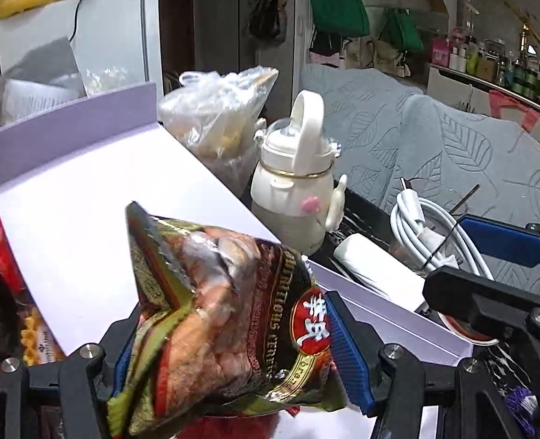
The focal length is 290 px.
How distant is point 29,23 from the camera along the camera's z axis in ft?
1.45

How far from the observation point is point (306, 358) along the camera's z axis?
98mm

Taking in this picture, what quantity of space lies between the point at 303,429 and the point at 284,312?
0.17 m

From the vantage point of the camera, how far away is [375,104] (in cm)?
71.9

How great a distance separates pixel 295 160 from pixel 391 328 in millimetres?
189

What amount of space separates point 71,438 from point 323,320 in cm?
9.3

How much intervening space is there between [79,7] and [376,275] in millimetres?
939

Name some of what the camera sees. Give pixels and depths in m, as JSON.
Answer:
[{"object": "snack bag", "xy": [226, 318], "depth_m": 0.078}]

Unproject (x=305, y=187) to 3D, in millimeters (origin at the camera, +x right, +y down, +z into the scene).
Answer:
(37, -33, 297)

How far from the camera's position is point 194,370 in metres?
0.07

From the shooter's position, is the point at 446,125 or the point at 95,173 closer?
the point at 95,173

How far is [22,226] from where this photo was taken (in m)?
0.18

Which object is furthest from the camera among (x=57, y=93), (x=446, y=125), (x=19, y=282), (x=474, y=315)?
(x=446, y=125)

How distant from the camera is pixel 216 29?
278.5 cm

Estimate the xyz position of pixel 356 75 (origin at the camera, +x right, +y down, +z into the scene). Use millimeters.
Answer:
(278, -441, 786)

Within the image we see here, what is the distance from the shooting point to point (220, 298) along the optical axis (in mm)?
78

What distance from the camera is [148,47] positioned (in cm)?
70.5

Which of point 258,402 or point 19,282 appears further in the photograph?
point 19,282
